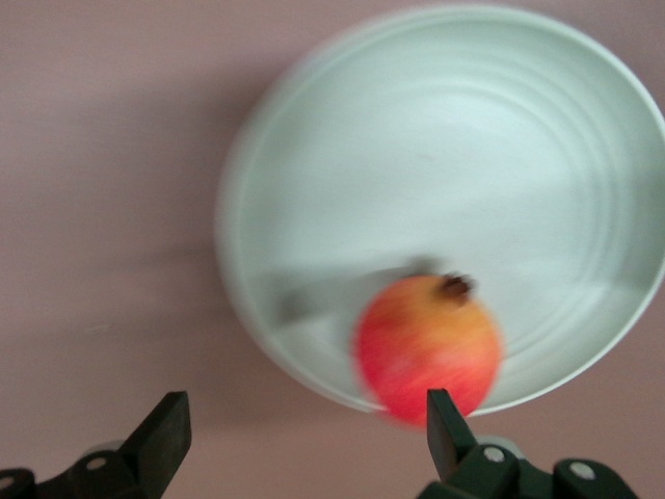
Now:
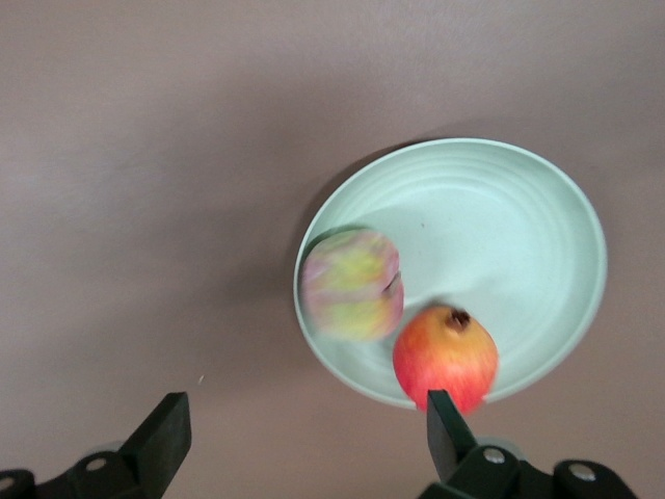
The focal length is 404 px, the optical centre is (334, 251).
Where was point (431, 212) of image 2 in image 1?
[440, 137]
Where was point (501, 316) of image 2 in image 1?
[510, 302]
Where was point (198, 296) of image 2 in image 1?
[108, 217]
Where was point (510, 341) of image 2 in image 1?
[516, 338]
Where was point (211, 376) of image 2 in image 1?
[118, 331]
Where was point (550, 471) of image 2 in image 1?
on the gripper
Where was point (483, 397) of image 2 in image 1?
[475, 406]
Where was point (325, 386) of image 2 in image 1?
[265, 365]
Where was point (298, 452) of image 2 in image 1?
[222, 445]
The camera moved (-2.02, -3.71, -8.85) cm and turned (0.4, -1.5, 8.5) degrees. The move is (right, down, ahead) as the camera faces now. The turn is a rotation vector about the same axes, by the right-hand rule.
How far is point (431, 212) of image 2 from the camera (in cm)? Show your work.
Same point in image 1: (440, 137)
Lens distortion: small
Without the rotation = (440, 137) rotated by (-0.4, 1.5, -8.5) degrees = (433, 124)
Parallax in y = 124 - 212 = -88 px
Pixels from centre = 124 - 251 = -127 px
Depth = (focal length × move down - pixels from centre × move ahead) / parallax = (404 × (-3.71) - (-127) × (-8.85)) / (-88) = (-1498.84 - 1123.95) / (-88) = -2622.79 / (-88) = 29.8 cm
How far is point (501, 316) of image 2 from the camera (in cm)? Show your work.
Same point in image 1: (510, 302)
Lens distortion: small
Without the rotation = (510, 302) rotated by (-0.4, 1.5, -8.5) degrees = (529, 278)
Parallax in y = 278 - 316 = -38 px
Pixels from centre = 278 - 251 = 27 px
Depth = (focal length × move down - pixels from centre × move ahead) / parallax = (404 × (-3.71) - 27 × (-8.85)) / (-38) = (-1498.84 - (-238.95)) / (-38) = -1259.89 / (-38) = 33.2 cm
